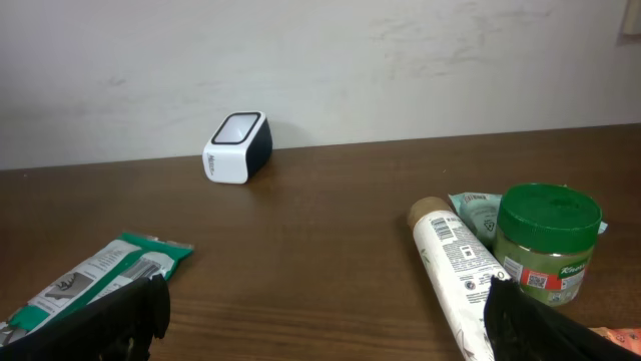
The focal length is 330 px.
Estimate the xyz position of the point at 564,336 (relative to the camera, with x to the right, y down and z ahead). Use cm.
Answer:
(4.9, 3.1, 6.4)

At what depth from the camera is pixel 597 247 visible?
0.322 meters

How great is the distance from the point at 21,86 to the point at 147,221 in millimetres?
506

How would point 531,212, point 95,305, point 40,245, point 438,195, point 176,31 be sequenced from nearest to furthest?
point 95,305, point 531,212, point 438,195, point 40,245, point 176,31

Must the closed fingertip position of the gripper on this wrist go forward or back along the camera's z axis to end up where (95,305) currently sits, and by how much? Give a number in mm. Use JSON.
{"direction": "back", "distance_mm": 20}

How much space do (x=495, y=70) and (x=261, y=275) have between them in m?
0.494

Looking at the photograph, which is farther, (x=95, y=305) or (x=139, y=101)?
(x=139, y=101)

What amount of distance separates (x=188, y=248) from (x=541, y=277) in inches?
14.59

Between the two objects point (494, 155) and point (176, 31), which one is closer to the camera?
point (494, 155)

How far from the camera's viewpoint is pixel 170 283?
1.203ft

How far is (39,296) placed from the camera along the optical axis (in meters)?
0.352

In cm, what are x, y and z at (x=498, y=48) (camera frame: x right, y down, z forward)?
(29.3, -21.2, 52.3)

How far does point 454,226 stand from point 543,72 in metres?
0.401

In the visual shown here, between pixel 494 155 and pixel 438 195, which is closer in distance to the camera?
pixel 438 195

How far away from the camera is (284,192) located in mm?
510

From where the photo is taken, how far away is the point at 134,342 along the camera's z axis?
0.086 metres

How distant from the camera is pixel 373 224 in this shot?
1.328 ft

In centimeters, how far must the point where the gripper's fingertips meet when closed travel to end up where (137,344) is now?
5.0

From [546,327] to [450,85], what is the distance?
55.9cm

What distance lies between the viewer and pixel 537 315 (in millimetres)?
72

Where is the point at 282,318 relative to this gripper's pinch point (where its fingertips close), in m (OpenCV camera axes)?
(-0.032, 0.095, 0.207)

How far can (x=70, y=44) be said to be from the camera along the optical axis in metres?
0.634

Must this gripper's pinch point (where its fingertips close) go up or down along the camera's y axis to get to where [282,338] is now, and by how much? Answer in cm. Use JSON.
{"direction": "down", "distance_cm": 10.4}

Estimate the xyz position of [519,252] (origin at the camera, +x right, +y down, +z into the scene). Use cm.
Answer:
(15.8, 5.7, 25.3)

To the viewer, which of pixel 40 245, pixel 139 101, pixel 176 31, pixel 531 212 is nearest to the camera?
pixel 531 212

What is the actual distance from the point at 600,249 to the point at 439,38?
374mm

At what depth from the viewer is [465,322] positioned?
0.218m
